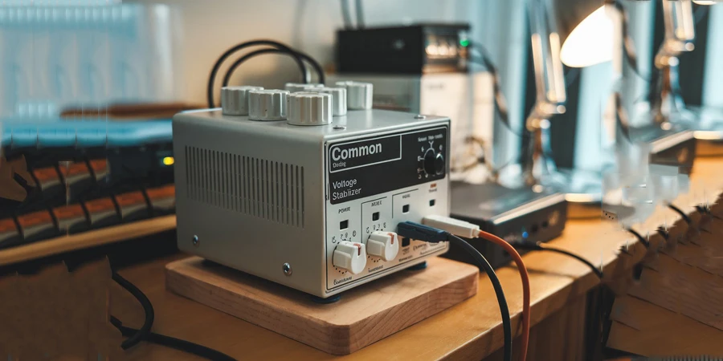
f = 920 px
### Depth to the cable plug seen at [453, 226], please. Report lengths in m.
Relative to the camera, the cable plug seen at [453, 226] sits at a depth of 0.624 m.

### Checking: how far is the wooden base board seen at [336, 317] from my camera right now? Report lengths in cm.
The range from the camera to the wooden base board seen at [336, 317] is 57.5 cm.

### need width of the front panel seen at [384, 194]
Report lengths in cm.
From the image, the width of the front panel seen at [384, 194] is estimated at 12.6 cm.

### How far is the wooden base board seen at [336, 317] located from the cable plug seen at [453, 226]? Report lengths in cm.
The estimated distance from the cable plug seen at [453, 226] to the wooden base board seen at [336, 317] is 10.6 cm.

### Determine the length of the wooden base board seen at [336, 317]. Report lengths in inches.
Taking its longest dimension, the wooden base board seen at [336, 317] measures about 7.9 in.

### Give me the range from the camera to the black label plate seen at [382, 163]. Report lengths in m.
The black label plate seen at [382, 163] appears at a camera distance of 0.600 m.

